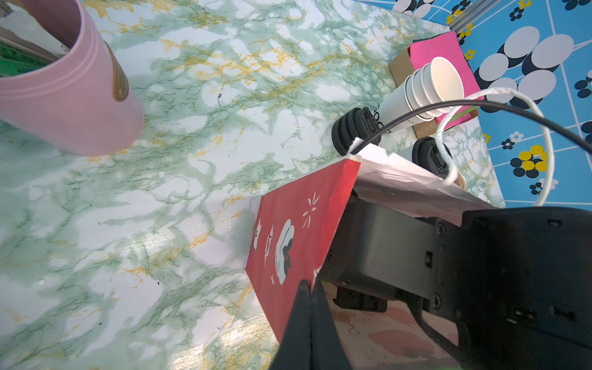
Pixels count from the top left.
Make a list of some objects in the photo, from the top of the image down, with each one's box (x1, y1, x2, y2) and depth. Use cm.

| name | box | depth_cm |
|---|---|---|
| pink box | [409, 31, 481, 129] | 55.8 |
| white paper cup | [421, 57, 464, 102] | 34.1 |
| white paper cup | [405, 70, 435, 120] | 36.6 |
| white paper cup | [374, 75, 431, 131] | 39.7 |
| black plastic lid | [412, 137, 450, 178] | 34.7 |

